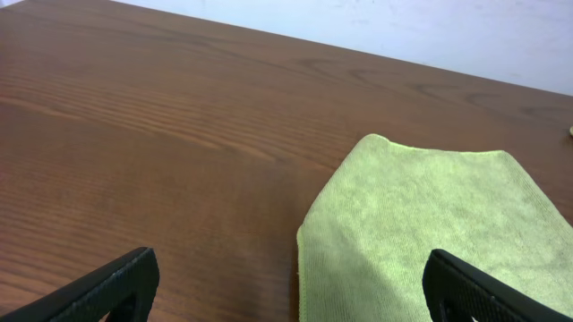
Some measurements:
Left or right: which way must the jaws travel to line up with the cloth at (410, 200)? right
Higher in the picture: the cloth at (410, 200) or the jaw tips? the cloth at (410, 200)
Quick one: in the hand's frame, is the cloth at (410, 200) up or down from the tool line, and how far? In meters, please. 0.100 m down
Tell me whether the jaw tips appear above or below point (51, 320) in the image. above
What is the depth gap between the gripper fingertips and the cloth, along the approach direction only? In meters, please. 0.187 m
